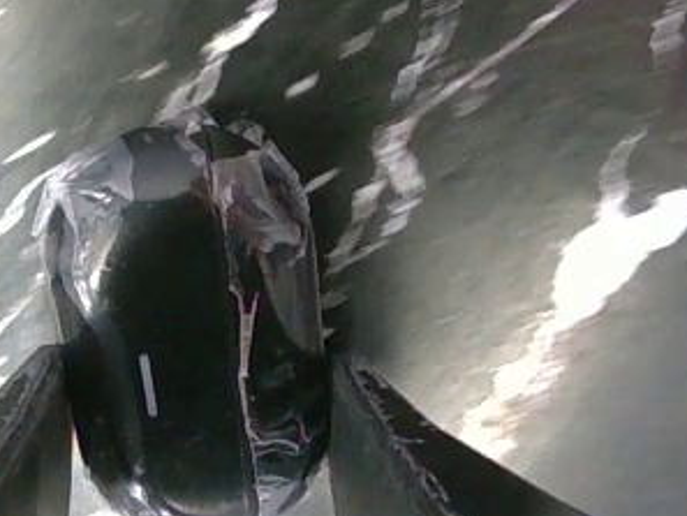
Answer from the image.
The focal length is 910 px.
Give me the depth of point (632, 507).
Around 0.169 m.
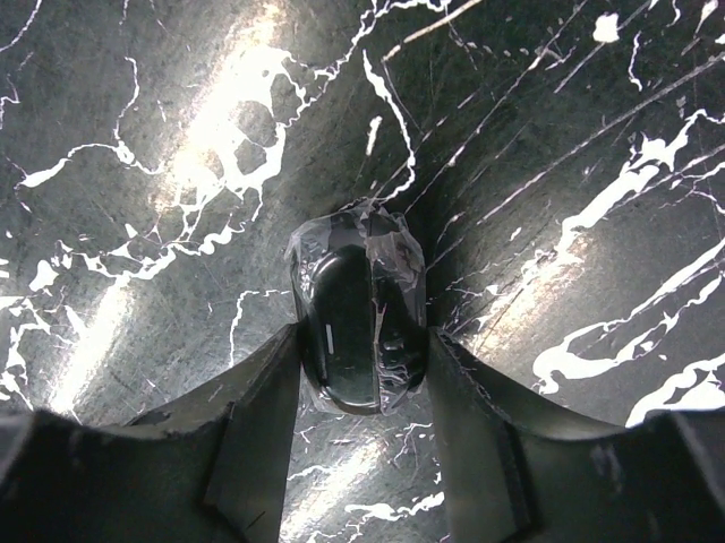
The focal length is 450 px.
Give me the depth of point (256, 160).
Around 0.134 m.
